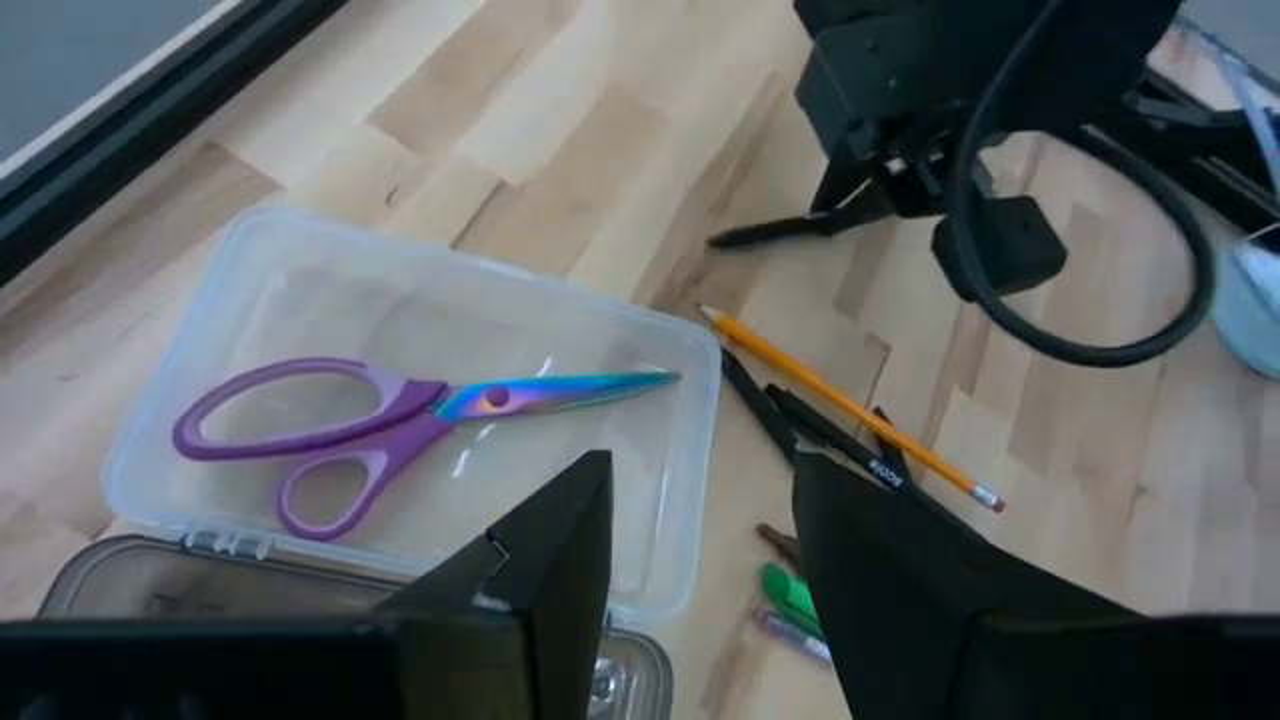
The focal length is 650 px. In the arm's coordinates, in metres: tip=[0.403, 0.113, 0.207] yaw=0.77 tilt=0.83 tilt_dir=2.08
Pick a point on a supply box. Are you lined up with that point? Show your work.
Supply box: at (661, 471)
Where the gripper would land, going straight down: (548, 596)
Gap right in the picture ≈ 0.049 m
Gap up in the picture ≈ 0.058 m
Picture right, in the arm's axes = (cos(yaw), sin(yaw)) = (cos(0.77), sin(0.77)) = (0.718, 0.696)
Picture up, in the arm's axes = (-sin(yaw), cos(yaw)) = (-0.696, 0.718)
Move = gap right × picture right + gap up × picture up = 0.049 × (0.718, 0.696) + 0.058 × (-0.696, 0.718) = (-0.005, 0.076) m
Target = tip + move = (0.403, 0.113) + (-0.005, 0.076) = (0.398, 0.189) m
Distance to move = √((-0.005)² + 0.076²) = 0.076 m
Lined up (within 0.02 m)? 0.076 ≥ 0.02, so no
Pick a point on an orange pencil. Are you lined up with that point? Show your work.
Orange pencil: at (851, 409)
Where the gripper would land, going straight down: (548, 596)
Gap right in the picture ≈ 0.150 m
Gap up in the picture ≈ 0.096 m
Picture right, in the arm's axes = (cos(yaw), sin(yaw)) = (cos(0.77), sin(0.77)) = (0.718, 0.696)
Picture up, in the arm's axes = (-sin(yaw), cos(yaw)) = (-0.696, 0.718)
Move = gap right × picture right + gap up × picture up = 0.150 × (0.718, 0.696) + 0.096 × (-0.696, 0.718) = (0.041, 0.173) m
Target = tip + move = (0.403, 0.113) + (0.041, 0.173) = (0.444, 0.286) m
Distance to move = √(0.041² + 0.173²) = 0.178 m
Lined up (within 0.02 m)? 0.178 ≥ 0.02, so no
